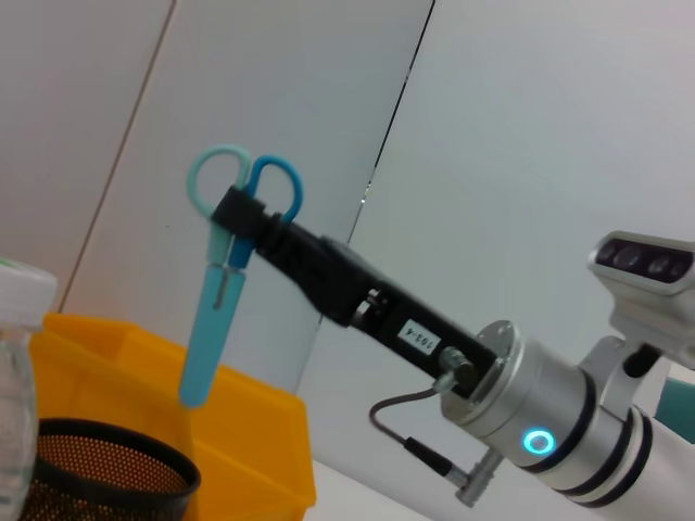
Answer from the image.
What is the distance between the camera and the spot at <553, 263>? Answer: The distance between the lens and the spot at <553, 263> is 75.4 cm.
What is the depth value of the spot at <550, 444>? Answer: The scene depth at the spot at <550, 444> is 32.4 cm.
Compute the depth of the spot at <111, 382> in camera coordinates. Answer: Seen from the camera, the spot at <111, 382> lies at a depth of 39.8 cm.
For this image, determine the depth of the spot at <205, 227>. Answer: Seen from the camera, the spot at <205, 227> lies at a depth of 61.8 cm.
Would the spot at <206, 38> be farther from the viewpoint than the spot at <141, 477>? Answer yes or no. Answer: Yes.
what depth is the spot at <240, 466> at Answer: The distance between the lens and the spot at <240, 466> is 48.9 cm.
